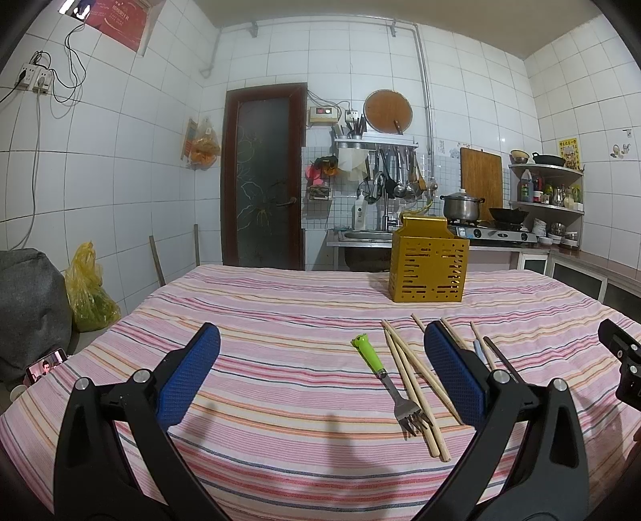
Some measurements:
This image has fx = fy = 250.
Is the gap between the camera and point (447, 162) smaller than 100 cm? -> Nope
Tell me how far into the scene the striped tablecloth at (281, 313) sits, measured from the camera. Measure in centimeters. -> Roughly 40.6 cm from the viewpoint.
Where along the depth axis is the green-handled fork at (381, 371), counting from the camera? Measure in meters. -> I'd say 0.249 m.
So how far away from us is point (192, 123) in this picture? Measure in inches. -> About 60.7 in.
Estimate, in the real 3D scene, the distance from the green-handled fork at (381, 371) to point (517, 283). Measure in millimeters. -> approx 529 mm
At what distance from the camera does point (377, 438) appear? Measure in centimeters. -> I'd estimate 16.3 cm.
